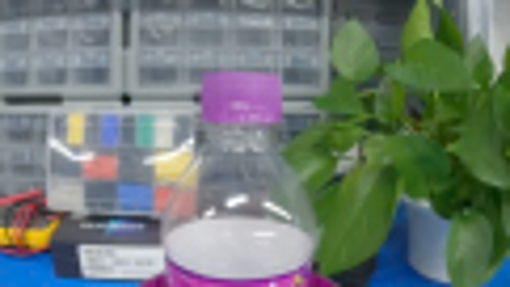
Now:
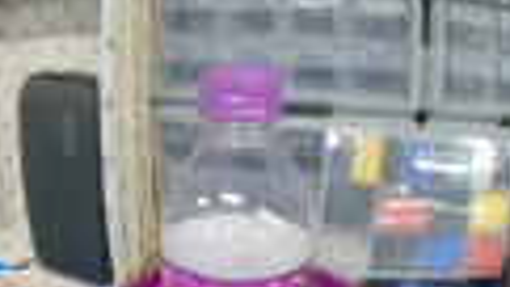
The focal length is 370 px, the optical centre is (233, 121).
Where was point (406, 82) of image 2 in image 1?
[109, 75]
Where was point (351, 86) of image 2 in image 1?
[76, 80]
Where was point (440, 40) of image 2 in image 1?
[134, 42]
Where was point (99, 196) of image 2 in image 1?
out of view
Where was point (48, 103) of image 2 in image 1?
out of view
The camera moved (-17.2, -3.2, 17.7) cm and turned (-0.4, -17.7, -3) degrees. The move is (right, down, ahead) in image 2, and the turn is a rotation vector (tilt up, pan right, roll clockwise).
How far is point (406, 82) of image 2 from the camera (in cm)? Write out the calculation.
Match in image 1: (109, 75)
Lens distortion: too large to triangulate
Depth ≈ 32.0 cm
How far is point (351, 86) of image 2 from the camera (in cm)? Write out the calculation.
Match in image 1: (76, 80)
Lens distortion: too large to triangulate
Depth ≈ 33.6 cm
